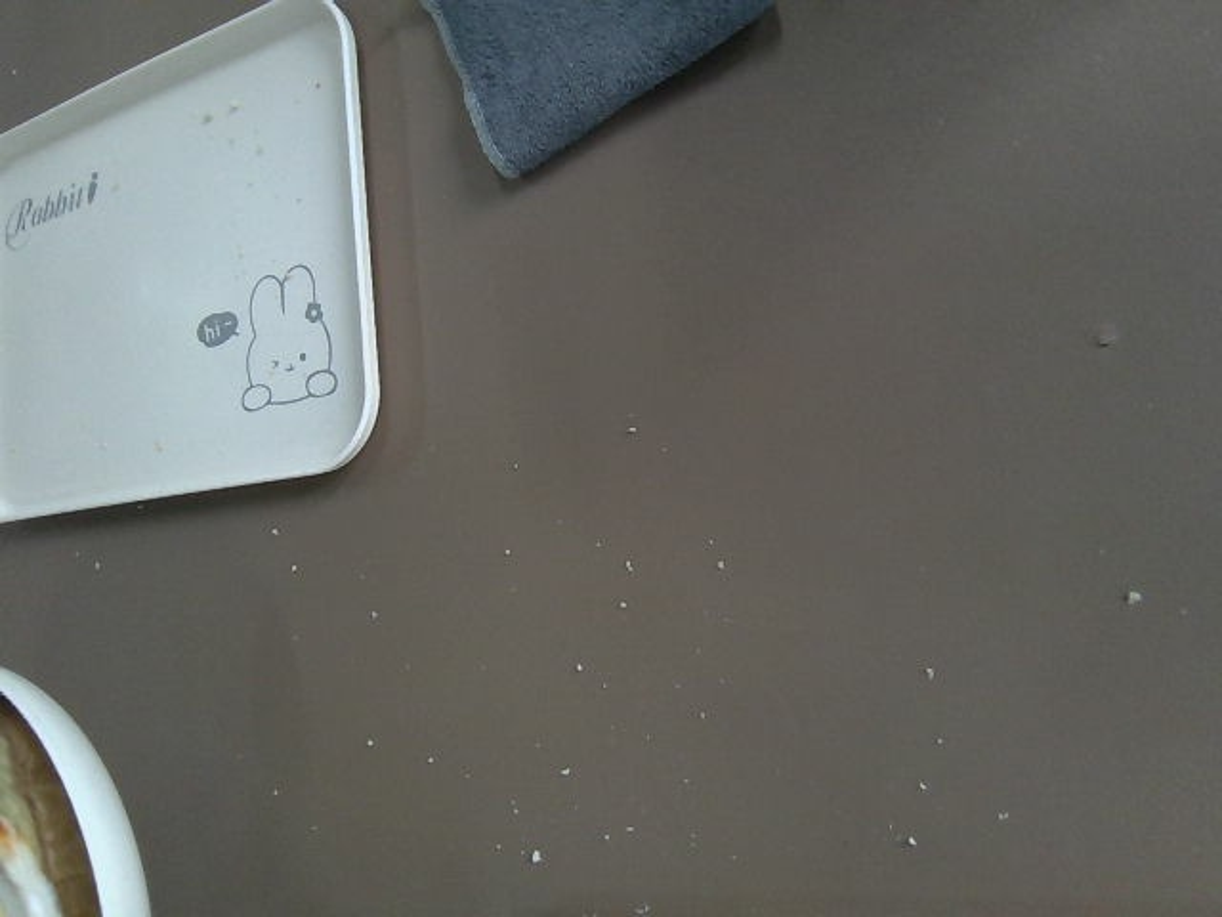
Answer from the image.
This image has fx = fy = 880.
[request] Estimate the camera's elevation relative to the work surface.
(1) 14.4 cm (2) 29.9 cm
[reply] 2
